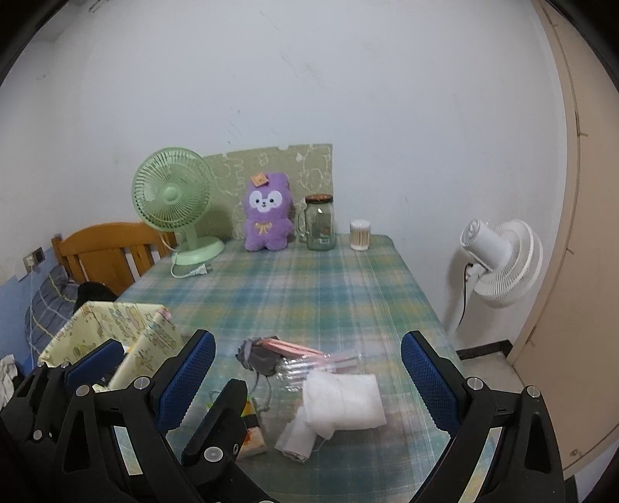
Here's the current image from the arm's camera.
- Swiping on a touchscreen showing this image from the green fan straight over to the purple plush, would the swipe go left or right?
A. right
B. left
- A
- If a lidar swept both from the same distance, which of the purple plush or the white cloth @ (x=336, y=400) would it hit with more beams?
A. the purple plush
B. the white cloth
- A
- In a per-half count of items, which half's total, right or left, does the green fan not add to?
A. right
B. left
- A
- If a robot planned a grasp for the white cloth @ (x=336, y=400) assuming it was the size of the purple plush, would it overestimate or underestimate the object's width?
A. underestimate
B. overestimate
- B
